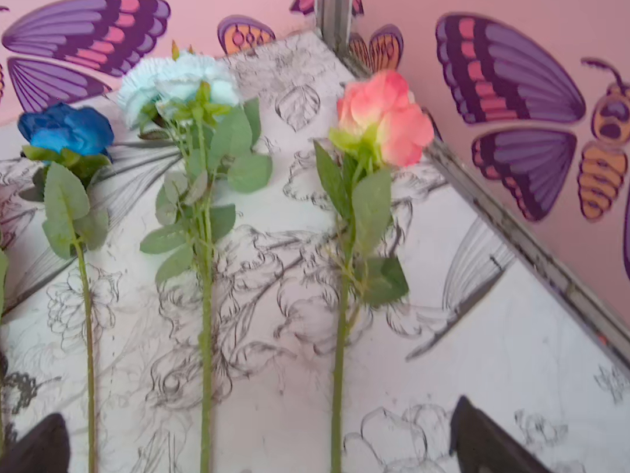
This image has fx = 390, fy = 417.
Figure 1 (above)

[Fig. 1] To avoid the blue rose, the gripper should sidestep right.
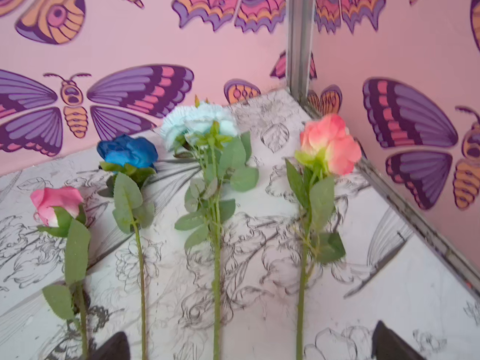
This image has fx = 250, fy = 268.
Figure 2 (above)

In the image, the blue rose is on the left.
